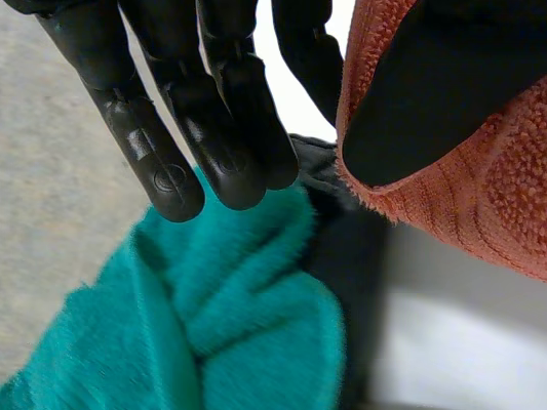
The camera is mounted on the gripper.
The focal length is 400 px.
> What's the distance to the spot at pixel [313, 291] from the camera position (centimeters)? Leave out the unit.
17.5
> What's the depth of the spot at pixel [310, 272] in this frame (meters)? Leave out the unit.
0.188
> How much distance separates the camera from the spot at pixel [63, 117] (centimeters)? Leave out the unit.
52.3
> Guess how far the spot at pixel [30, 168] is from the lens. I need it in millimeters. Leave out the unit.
513
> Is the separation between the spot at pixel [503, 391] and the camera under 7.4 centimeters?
no
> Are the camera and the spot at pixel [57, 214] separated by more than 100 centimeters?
no
